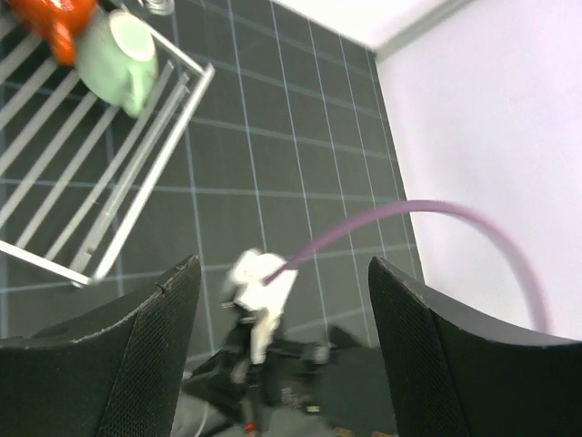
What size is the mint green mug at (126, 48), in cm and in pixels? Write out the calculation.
Actual size ≈ 9.1 cm
Opposite edges: (96, 94), (143, 23)
Size in the image = √((143 − 96)² + (94 − 23)²) = 85 px
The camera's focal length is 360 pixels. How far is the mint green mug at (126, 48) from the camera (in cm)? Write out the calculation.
Distance = focal length × actual size ÷ size in the image = 360 × 9.1 ÷ 85 = 38.5 cm
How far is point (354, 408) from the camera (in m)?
0.205
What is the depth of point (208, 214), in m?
0.496
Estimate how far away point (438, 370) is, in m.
0.082
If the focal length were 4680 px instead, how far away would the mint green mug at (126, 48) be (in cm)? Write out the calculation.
Distance = focal length × actual size ÷ size in the image = 4680 × 9.1 ÷ 85 = 501.0 cm
